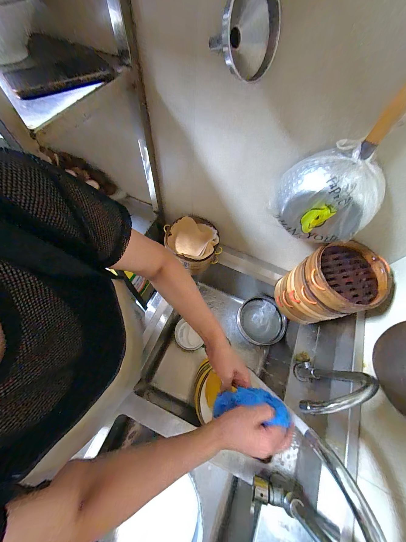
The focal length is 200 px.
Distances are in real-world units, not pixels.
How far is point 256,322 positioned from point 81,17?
3.121ft

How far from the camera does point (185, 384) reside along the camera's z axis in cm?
79.0

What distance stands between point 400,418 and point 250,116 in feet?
2.145

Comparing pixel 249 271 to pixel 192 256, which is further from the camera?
pixel 249 271

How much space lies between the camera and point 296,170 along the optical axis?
0.398 metres

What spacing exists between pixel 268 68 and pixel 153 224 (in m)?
0.517

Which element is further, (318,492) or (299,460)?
(299,460)

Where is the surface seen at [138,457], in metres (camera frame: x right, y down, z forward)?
(-0.103, 0.296, 0.311)

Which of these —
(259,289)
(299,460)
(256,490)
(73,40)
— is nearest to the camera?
(73,40)

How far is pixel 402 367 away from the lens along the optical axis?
1.257 feet

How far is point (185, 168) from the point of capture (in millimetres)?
667

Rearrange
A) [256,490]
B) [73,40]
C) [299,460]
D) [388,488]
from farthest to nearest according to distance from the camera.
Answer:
[299,460], [256,490], [73,40], [388,488]

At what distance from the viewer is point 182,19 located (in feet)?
1.276

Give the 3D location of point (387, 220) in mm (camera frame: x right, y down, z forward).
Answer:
(445, -121, 471)

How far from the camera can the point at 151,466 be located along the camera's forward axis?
0.298 metres

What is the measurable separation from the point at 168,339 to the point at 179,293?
0.571 metres

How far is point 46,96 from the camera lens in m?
0.304

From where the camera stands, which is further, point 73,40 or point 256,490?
point 256,490

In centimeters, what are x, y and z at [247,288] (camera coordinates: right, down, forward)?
(19.5, 7.5, 85.6)

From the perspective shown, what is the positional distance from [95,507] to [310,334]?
65.9cm

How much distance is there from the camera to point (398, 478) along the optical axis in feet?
1.095

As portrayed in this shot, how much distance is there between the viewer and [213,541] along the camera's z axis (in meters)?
0.697

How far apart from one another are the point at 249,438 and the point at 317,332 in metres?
0.473
